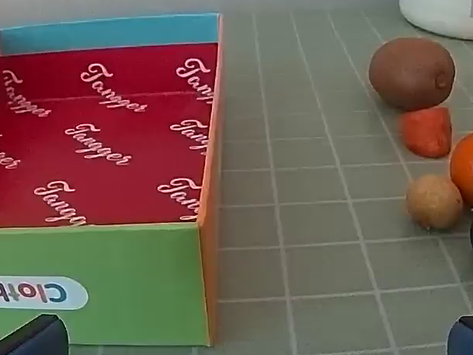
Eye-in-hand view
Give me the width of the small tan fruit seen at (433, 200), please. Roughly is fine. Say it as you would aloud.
three centimetres
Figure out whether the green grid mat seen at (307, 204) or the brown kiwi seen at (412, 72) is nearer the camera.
the green grid mat
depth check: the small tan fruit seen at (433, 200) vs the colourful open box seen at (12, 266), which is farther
the small tan fruit
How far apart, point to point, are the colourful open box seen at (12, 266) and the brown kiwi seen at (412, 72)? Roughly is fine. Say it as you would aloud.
twenty-six centimetres
